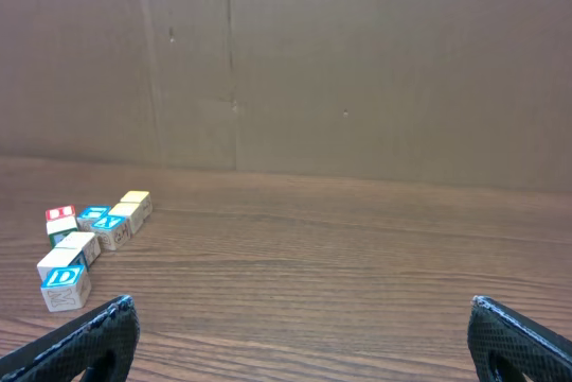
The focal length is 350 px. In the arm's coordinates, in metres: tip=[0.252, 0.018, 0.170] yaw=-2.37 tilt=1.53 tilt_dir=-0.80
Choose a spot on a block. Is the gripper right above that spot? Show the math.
Block: at (67, 285)
Spot straight below the gripper: below the picture
Offset right in the picture ≈ -0.215 m
Offset up in the picture ≈ 0.172 m
Picture right, in the arm's axes = (cos(yaw), sin(yaw)) = (cos(-2.37), sin(-2.37)) = (-0.717, -0.697)
Picture up, in the arm's axes = (-sin(yaw), cos(yaw)) = (0.697, -0.717)
Move = offset right × picture right + offset up × picture up = -0.215 × (-0.717, -0.697) + 0.172 × (0.697, -0.717) = (0.274, 0.027) m
New position = tip + move = (0.252, 0.018) + (0.274, 0.027) = (0.526, 0.045) m
Length of the move = √(0.274² + 0.027²) = 0.275 m
Lined up (within 0.02 m)? 0.275 ≥ 0.02, so no
